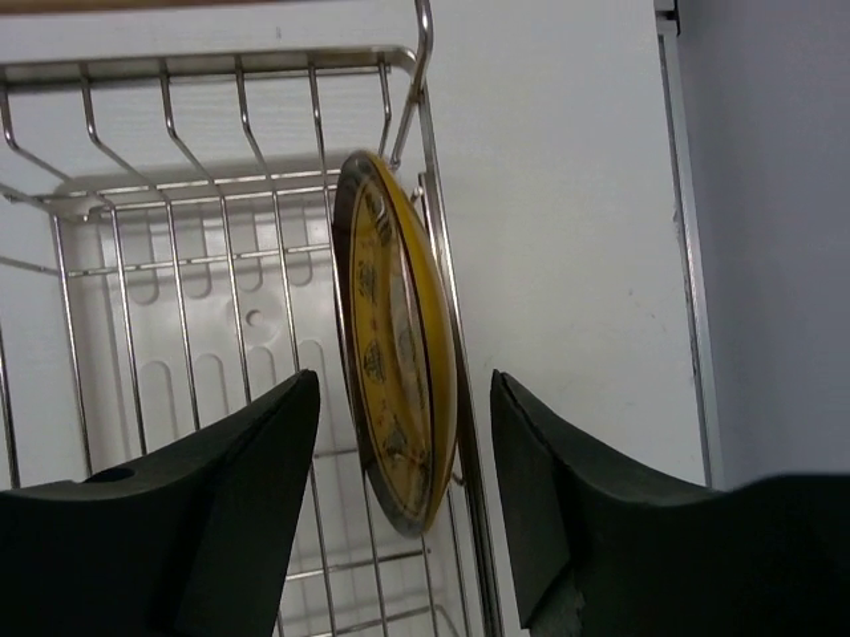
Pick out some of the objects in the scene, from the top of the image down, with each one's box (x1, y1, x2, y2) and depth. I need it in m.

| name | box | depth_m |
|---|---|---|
| metal dish rack | [0, 0, 503, 637] | 0.287 |
| yellow plate | [332, 151, 458, 536] | 0.241 |

